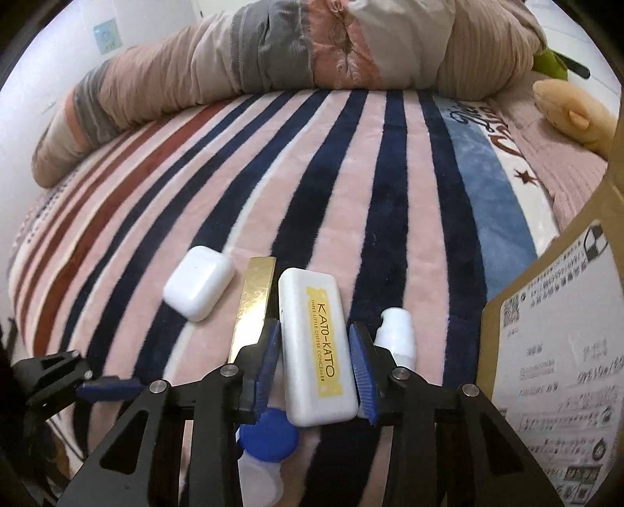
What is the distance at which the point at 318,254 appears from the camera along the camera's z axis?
164 mm

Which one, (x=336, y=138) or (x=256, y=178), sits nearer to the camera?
(x=256, y=178)

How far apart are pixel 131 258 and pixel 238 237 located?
0.118m

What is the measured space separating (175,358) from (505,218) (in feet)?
0.943

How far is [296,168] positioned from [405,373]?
0.206 metres

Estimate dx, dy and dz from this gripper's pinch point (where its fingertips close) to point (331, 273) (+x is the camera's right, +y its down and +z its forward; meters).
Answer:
(0.011, -0.031, 0.026)

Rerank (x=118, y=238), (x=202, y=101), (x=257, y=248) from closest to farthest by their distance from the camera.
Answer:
(x=257, y=248)
(x=118, y=238)
(x=202, y=101)

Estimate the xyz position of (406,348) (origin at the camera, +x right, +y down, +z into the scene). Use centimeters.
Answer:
(4.6, 4.0, 10.6)

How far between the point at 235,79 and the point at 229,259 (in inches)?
16.71

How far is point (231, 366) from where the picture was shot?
0.077 metres

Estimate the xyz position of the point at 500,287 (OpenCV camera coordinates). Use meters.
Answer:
(0.135, 0.015, 0.132)

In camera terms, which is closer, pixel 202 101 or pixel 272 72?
pixel 272 72

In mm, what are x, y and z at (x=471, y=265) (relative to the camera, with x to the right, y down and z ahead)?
(115, 0, 145)

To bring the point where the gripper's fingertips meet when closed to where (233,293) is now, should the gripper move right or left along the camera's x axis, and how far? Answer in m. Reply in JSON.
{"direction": "left", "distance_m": 0.055}

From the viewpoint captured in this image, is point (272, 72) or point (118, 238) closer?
point (118, 238)

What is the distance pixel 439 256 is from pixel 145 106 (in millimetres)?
655

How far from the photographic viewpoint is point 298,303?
0.386 ft

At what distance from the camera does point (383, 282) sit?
147mm

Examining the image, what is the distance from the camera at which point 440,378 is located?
0.362 feet

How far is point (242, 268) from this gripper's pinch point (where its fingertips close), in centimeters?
7.1

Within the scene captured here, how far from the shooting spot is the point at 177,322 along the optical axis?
0.146 metres

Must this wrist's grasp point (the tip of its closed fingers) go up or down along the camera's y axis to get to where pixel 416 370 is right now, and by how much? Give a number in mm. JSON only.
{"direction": "down", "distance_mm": 22}

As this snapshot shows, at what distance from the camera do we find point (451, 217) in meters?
0.171

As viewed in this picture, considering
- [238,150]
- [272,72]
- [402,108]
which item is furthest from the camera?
[272,72]

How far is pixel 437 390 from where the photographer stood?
0.219 feet

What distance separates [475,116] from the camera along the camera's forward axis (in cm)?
29.2

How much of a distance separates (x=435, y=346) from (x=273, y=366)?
0.304 ft
